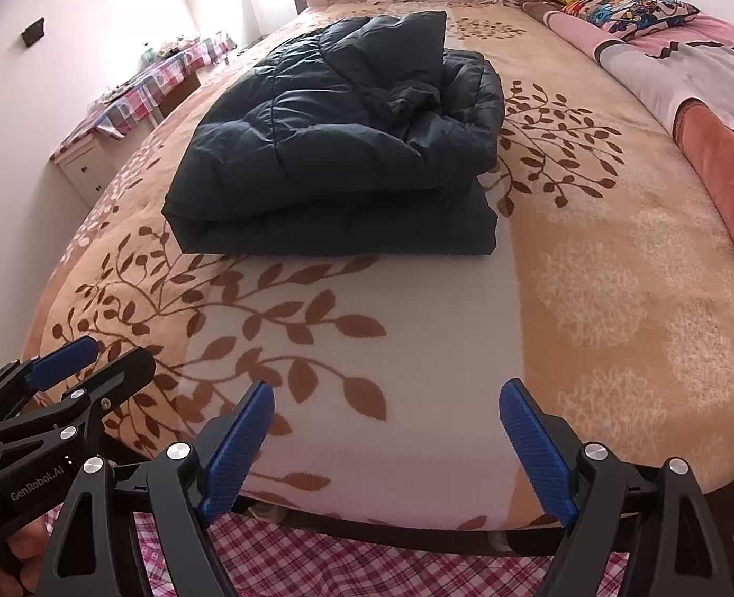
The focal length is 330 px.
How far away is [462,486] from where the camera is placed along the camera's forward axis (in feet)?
0.548

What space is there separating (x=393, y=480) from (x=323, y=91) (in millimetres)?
270

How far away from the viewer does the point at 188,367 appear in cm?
22.6

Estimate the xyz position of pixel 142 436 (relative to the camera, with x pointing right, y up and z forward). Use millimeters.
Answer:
(-193, -115, 212)

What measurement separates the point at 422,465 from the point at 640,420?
0.521 feet

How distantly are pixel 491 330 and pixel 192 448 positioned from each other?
0.632 ft

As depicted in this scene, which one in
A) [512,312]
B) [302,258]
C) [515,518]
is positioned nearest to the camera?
[515,518]

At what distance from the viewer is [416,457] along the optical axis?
17.8 cm

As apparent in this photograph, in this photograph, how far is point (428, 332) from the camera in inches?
8.52

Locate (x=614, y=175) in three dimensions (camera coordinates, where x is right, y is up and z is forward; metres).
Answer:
(0.284, 0.145, 0.280)

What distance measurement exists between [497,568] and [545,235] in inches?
11.11

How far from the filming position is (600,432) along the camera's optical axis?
0.528ft

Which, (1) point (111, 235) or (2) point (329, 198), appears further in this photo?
(1) point (111, 235)

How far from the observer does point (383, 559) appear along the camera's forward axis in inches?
8.22

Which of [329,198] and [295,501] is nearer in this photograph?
[295,501]

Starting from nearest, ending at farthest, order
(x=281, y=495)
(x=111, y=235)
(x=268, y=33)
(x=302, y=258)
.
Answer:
(x=281, y=495) < (x=302, y=258) < (x=111, y=235) < (x=268, y=33)

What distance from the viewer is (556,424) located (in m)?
0.082

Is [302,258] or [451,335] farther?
[302,258]

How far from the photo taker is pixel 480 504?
6.34 inches

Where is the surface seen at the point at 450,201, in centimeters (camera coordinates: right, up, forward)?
(5.9, 6.9, 21.9)

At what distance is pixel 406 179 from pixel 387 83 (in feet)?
0.353

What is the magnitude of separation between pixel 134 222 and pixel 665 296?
2.033 feet

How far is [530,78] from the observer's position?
0.429 metres
